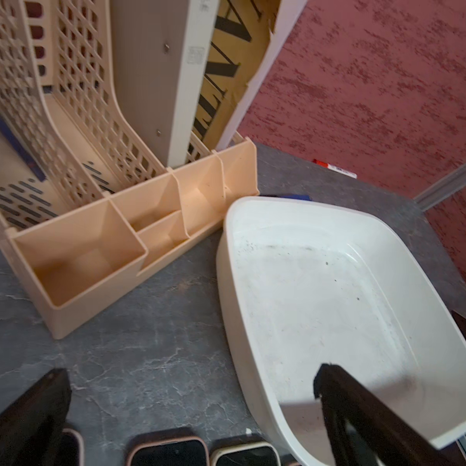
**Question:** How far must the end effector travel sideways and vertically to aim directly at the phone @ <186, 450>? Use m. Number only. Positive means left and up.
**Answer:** [0.008, -0.184]

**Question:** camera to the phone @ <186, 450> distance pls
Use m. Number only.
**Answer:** 0.236

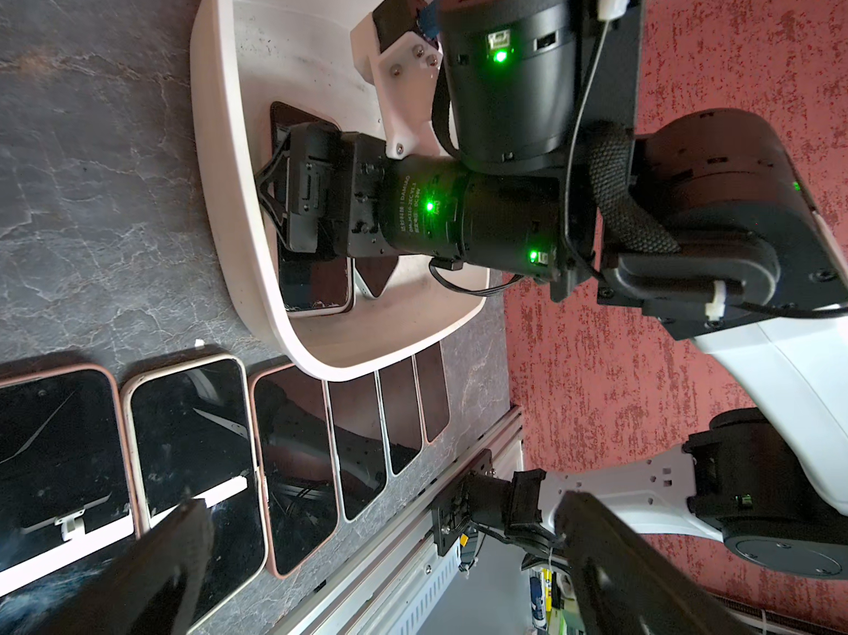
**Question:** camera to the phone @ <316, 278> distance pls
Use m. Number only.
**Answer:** 0.316

